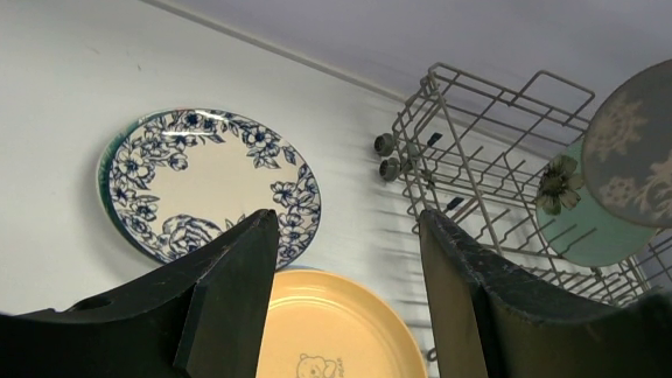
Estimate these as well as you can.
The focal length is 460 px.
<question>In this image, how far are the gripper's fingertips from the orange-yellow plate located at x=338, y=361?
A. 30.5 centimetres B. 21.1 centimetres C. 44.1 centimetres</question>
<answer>A</answer>
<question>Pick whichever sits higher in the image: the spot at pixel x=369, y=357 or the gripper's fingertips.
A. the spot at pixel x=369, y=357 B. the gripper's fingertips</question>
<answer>B</answer>
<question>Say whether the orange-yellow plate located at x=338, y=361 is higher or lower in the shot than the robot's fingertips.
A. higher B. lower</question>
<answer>B</answer>
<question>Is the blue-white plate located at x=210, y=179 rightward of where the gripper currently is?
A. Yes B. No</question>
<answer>B</answer>
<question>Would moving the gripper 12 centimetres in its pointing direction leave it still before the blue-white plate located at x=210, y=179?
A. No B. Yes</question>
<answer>B</answer>
